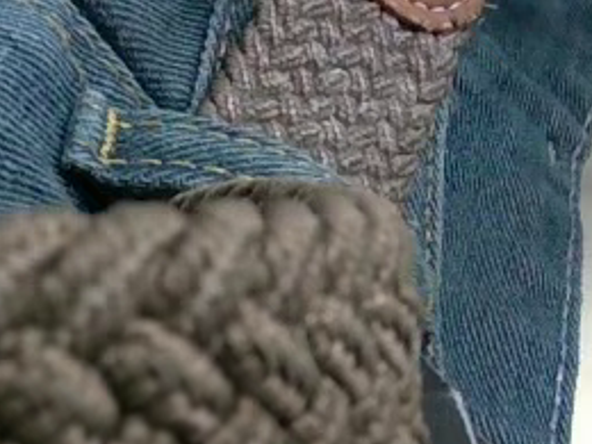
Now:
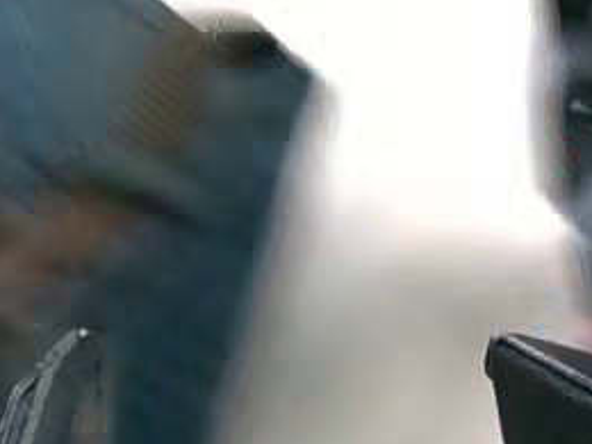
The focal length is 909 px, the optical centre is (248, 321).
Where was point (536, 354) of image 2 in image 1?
on the gripper
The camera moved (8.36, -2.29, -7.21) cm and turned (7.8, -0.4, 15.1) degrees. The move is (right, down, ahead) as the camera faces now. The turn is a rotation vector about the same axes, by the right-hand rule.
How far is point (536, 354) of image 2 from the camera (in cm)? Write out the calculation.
Same point in image 1: it moves with the camera, so can't triangulate
Depth by eye ~ 8.8 cm
